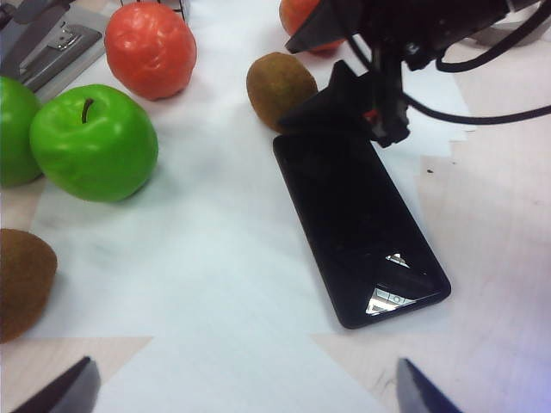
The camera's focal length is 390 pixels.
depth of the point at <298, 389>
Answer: approx. 240 mm
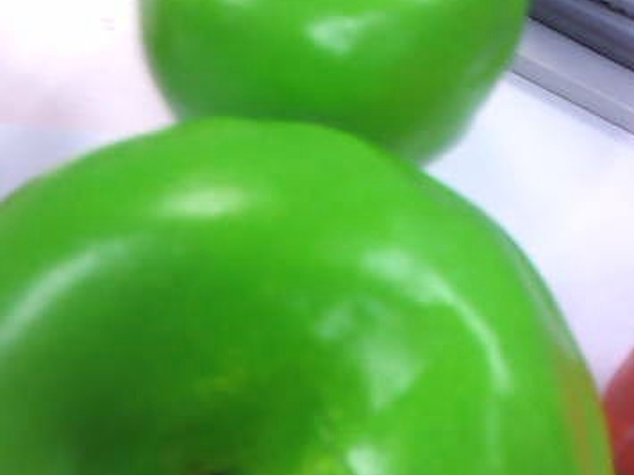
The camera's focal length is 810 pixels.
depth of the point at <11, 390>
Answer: approx. 70 mm
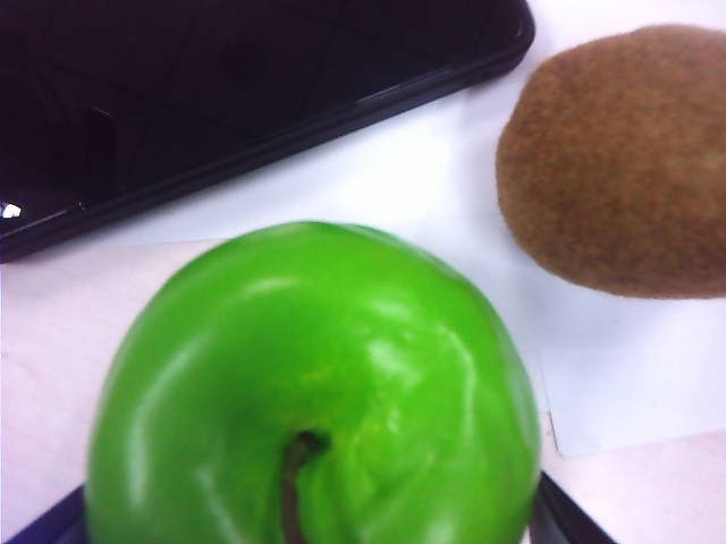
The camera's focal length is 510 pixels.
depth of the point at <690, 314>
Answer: approx. 141 mm
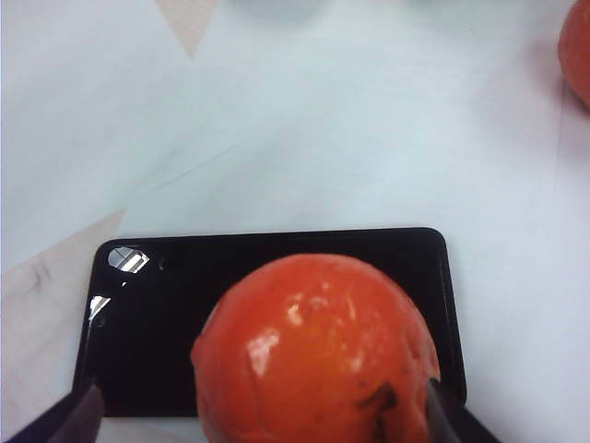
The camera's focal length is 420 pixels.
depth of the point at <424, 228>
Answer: approx. 195 mm
